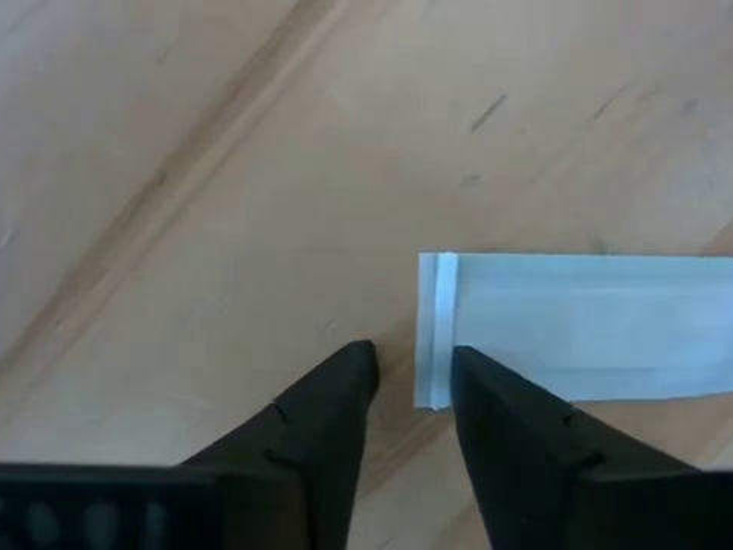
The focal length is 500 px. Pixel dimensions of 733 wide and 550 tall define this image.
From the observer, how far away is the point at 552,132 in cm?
7.4

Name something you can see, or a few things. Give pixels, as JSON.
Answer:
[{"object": "long pale strip packet", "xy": [611, 330]}]

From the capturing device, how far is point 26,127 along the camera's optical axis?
0.07 m

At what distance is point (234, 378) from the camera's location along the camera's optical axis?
0.254ft

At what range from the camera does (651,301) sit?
8.8 centimetres

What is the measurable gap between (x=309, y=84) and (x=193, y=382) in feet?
0.16

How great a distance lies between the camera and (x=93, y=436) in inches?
3.06

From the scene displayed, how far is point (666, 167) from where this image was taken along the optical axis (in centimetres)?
7.7

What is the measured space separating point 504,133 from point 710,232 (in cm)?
3.9

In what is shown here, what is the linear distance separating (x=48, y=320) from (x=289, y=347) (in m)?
0.04

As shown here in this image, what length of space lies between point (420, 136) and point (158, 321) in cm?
4.8

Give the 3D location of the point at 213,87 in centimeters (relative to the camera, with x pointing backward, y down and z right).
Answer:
(-6.9, -2.6, -2.2)

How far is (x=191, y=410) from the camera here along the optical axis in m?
0.08

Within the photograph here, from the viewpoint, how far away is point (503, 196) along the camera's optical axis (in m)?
0.08

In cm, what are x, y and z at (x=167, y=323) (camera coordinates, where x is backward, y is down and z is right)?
(-7.5, 0.7, -3.1)
